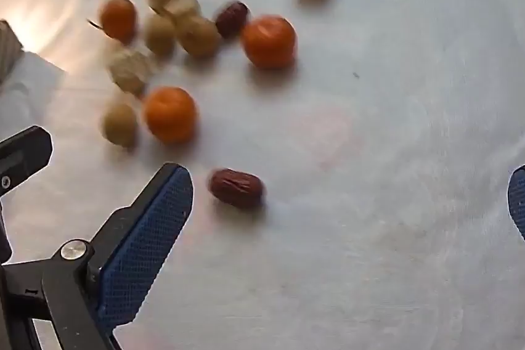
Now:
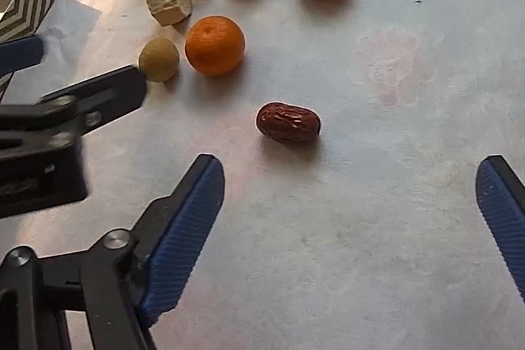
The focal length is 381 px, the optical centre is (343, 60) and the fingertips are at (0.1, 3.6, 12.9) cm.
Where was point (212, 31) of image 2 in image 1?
[168, 101]
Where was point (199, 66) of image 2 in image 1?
[157, 133]
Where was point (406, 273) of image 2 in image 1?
[344, 320]
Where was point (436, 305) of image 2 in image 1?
[373, 348]
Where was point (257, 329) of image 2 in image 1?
out of view
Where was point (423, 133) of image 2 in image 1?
[358, 196]
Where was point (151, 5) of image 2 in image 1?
[112, 72]
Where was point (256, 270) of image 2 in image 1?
[208, 317]
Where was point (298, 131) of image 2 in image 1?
[245, 195]
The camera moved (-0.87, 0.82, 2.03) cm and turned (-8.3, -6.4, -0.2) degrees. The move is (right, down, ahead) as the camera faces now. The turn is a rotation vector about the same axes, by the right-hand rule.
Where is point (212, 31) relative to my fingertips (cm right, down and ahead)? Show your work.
Match in image 1: (168, 101)
Lens distortion: too large to triangulate
Depth by eye ≈ 18.5 cm
Right of the camera ≈ -6.6 cm
Down from the camera ≈ -1.5 cm
From the fingertips = (right, down, depth) - fingertips = (-6.6, -1.5, 18.5) - (0.1, 3.6, 12.9) = (-6.7, -5.1, 5.6) cm
Between the fingers? no
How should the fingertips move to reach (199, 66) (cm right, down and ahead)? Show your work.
Match in image 1: (157, 133)
Lens distortion: too large to triangulate
Depth by eye ≈ 18.6 cm
Right of the camera ≈ -7.4 cm
Down from the camera ≈ 0.3 cm
From the fingertips = (right, down, depth) - fingertips = (-7.4, 0.3, 18.6) - (0.1, 3.6, 12.9) = (-7.5, -3.3, 5.7) cm
Between the fingers? no
